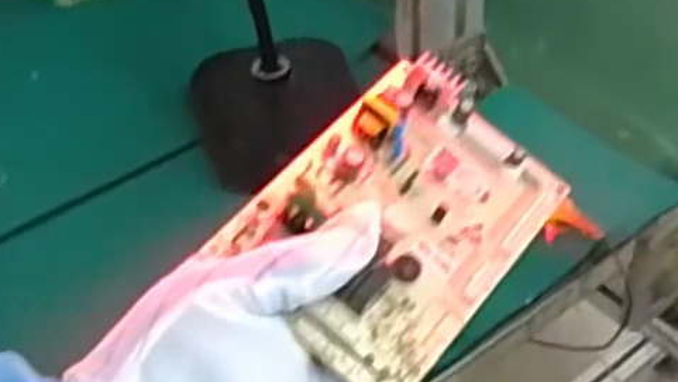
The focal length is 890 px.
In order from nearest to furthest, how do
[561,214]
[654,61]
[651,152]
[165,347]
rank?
[165,347] < [561,214] < [651,152] < [654,61]

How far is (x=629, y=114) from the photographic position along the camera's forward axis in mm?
547

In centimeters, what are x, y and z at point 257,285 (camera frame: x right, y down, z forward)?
(-2.9, 3.4, 32.1)

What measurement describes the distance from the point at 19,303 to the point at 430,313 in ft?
0.941

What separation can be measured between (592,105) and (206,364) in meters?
0.342

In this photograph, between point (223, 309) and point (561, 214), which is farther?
point (561, 214)

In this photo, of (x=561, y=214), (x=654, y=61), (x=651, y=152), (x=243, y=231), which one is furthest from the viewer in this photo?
(x=654, y=61)

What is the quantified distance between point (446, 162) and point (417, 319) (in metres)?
0.077

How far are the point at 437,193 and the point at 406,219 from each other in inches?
0.85

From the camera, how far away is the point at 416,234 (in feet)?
1.243

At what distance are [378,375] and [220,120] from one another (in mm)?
255

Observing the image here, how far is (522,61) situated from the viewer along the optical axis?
1.951 ft

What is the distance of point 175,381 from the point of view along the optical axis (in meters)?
0.308

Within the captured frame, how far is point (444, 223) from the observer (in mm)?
387

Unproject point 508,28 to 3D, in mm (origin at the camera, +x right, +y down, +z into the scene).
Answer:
(119, -114, 617)

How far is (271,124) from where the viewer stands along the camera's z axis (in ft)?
1.833

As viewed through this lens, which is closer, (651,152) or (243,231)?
(243,231)

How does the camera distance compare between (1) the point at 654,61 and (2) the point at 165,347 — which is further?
(1) the point at 654,61

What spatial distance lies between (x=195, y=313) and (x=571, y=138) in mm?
277

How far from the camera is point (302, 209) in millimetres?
355

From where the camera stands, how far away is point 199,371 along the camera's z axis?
0.312m

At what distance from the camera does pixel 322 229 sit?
0.344 m

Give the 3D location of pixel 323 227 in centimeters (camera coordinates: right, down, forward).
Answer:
(-0.6, 1.4, 34.5)
